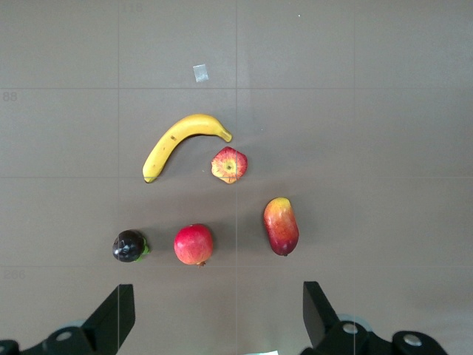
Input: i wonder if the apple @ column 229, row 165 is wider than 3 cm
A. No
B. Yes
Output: B.
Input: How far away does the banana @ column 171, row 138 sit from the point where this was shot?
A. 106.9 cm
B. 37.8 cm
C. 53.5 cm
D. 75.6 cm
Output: C.
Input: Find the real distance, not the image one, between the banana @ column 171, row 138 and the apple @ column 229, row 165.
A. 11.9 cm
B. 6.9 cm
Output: A.
